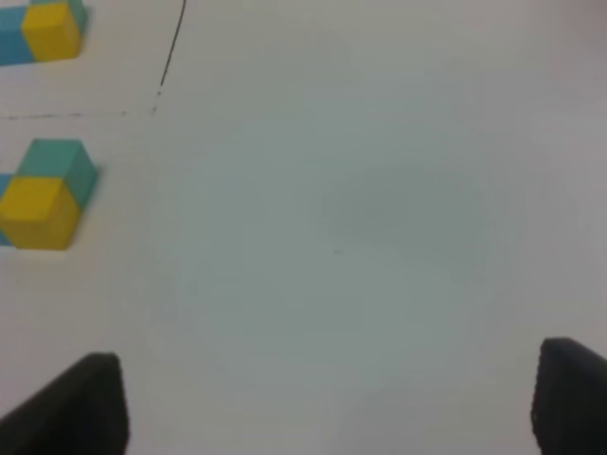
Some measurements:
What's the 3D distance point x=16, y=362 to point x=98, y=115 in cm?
Around 19.7 centimeters

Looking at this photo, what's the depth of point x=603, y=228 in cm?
Around 34.0 centimeters

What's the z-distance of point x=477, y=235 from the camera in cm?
Around 34.3 centimeters

